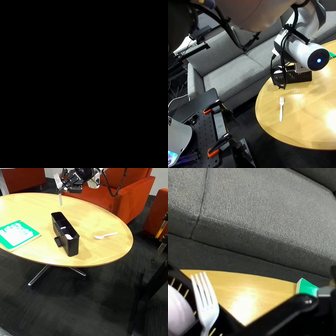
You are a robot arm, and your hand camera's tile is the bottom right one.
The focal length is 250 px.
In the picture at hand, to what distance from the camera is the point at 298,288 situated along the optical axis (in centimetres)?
50.4

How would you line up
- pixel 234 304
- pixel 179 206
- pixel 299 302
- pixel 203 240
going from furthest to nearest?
pixel 203 240 → pixel 179 206 → pixel 234 304 → pixel 299 302

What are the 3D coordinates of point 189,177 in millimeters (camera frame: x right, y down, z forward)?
(-176, -215, 778)

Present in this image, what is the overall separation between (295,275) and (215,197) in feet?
1.276

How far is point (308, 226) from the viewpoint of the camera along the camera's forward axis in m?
0.919

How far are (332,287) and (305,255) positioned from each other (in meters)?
0.717

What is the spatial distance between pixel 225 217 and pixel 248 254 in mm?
148

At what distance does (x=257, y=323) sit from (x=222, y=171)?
85.1 cm

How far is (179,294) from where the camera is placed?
0.962ft

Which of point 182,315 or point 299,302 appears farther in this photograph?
point 182,315

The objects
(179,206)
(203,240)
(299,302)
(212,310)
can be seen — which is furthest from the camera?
(203,240)

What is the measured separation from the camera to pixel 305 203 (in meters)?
1.028

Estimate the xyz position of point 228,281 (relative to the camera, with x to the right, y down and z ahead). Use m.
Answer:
(-0.039, 0.052, 0.453)

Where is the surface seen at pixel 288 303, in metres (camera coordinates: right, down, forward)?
(0.017, 0.024, 0.117)

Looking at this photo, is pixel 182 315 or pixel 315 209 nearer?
pixel 182 315

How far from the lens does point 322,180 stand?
1.239 meters

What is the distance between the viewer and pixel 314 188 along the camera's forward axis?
3.892 ft

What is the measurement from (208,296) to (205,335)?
4.1 centimetres

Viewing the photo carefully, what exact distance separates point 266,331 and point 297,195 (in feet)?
3.282

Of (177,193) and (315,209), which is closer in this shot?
(177,193)

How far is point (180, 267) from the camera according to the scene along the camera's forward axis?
0.863m

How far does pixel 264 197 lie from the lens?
91.0 cm

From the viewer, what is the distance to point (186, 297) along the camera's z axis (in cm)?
29.9
